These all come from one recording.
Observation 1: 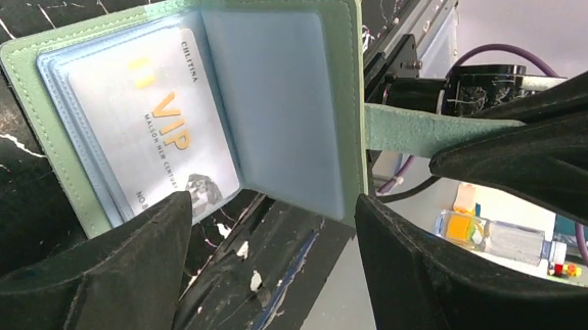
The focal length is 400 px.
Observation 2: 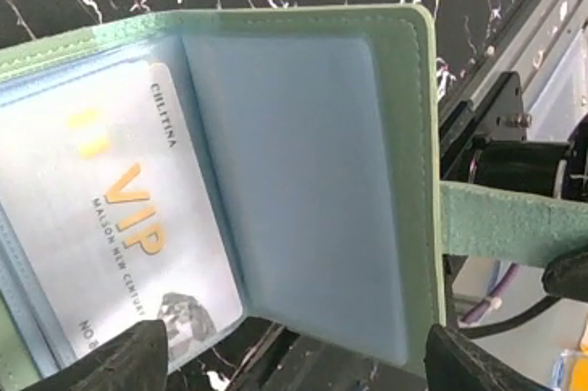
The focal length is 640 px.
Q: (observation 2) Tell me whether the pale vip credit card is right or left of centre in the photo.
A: Left.
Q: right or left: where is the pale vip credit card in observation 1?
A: Left.
